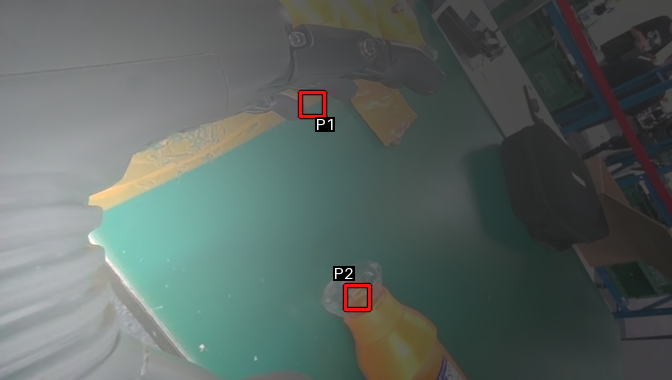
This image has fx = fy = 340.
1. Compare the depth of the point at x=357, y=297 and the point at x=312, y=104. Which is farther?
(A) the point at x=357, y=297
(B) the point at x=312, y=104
B
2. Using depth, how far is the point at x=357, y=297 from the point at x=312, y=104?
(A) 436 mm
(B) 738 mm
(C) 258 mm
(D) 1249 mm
C
